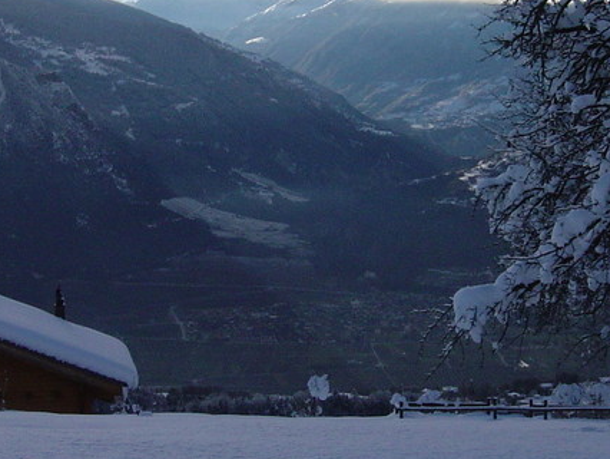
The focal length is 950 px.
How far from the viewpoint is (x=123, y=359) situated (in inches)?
882

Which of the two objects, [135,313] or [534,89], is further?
[135,313]

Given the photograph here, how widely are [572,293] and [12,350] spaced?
12.7m

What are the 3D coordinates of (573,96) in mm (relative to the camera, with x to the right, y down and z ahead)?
(3215, -1591, 11387)

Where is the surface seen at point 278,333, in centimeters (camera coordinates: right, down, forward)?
(-199, 770, 7186)

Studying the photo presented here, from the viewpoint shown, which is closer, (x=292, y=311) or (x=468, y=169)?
(x=468, y=169)

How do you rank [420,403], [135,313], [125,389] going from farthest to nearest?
[135,313] → [420,403] → [125,389]

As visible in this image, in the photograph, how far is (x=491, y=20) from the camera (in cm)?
1146

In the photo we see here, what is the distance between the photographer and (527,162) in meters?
13.3

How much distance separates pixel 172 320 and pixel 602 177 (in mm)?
67714

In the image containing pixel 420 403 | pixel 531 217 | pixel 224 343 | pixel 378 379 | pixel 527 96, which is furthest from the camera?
pixel 224 343

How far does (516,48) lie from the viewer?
12022 millimetres

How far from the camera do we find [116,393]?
837 inches

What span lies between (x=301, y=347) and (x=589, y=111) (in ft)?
189

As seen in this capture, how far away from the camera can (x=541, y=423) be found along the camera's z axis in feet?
31.8

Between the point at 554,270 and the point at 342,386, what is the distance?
42.6m

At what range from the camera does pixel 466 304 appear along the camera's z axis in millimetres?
12833

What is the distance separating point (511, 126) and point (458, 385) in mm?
37509

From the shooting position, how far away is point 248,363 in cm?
6106

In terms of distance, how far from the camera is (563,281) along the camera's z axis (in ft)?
38.8

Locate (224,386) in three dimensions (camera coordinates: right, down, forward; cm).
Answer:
(-445, 858, 5301)

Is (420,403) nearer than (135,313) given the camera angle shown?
Yes

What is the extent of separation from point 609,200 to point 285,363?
5267 cm
